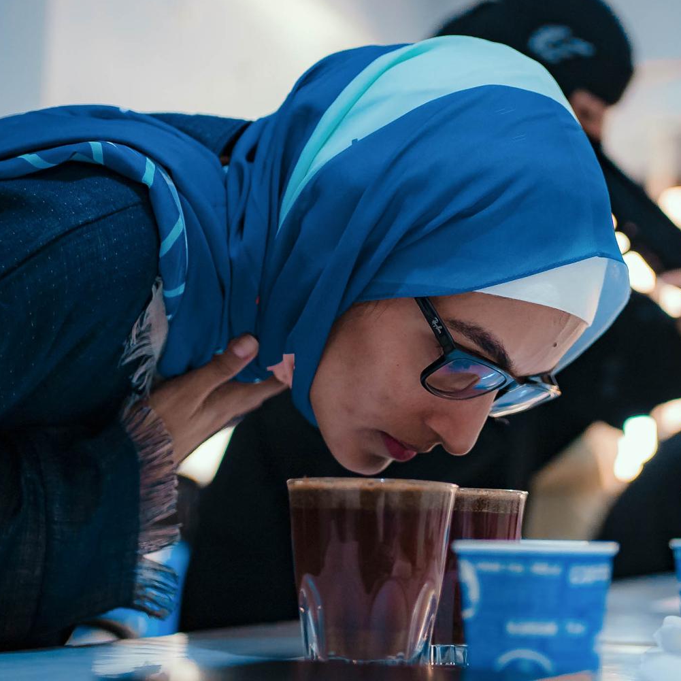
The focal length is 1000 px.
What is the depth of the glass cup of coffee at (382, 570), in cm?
57.0
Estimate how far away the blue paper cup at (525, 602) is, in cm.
52.5
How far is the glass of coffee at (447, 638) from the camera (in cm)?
66.7
